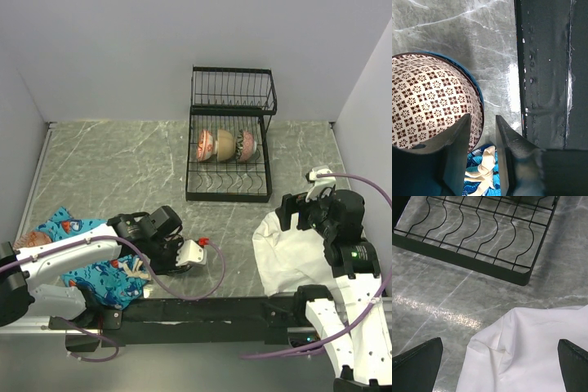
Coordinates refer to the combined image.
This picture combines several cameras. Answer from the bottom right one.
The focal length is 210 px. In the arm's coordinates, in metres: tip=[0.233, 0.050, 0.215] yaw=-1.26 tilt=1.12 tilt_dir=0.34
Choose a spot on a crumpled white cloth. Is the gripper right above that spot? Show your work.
Crumpled white cloth: pixel (544, 350)
Spot straight below the gripper: (510, 356)
Offset right in the picture ≈ 0.055 m
Offset up in the picture ≈ 0.012 m
Picture right, in the arm's axes = (cos(yaw), sin(yaw)) = (cos(-1.26), sin(-1.26)) = (0.306, -0.952)
Picture up, in the arm's axes = (-sin(yaw), cos(yaw)) = (0.952, 0.306)
Move = offset right * picture right + offset up * picture up = 0.055 * (0.306, -0.952) + 0.012 * (0.952, 0.306) = (0.028, -0.049) m
New position = tip + move = (0.233, 0.050) + (0.028, -0.049) = (0.261, 0.001) m
Length of the move = sqrt(0.028^2 + (-0.049)^2) = 0.056 m
Lined up (within 0.02 m)? 0.056 >= 0.02, so no
